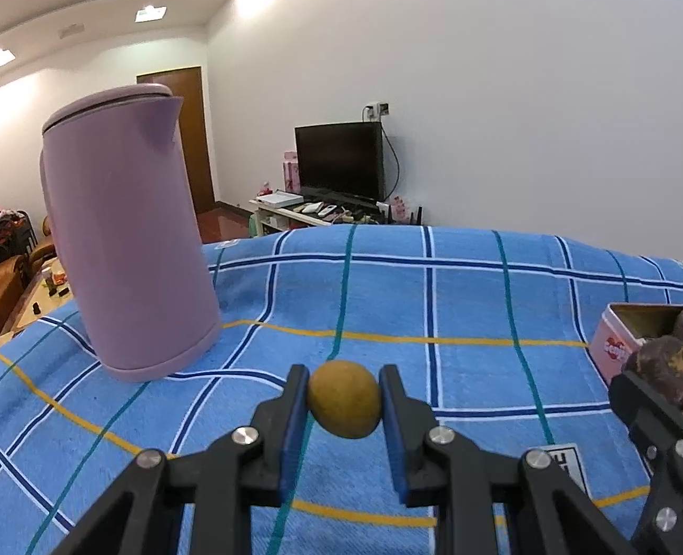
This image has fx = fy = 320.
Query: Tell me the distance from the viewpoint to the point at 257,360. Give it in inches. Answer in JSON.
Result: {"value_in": 9.1}
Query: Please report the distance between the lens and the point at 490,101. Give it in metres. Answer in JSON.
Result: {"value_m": 1.131}
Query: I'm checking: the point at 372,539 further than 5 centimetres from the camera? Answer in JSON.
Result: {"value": true}
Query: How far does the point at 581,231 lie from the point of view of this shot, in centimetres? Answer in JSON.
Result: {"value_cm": 100.7}
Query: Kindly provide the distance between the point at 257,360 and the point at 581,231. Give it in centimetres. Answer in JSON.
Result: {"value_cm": 129.9}
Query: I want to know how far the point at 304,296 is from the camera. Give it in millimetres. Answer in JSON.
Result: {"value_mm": 302}
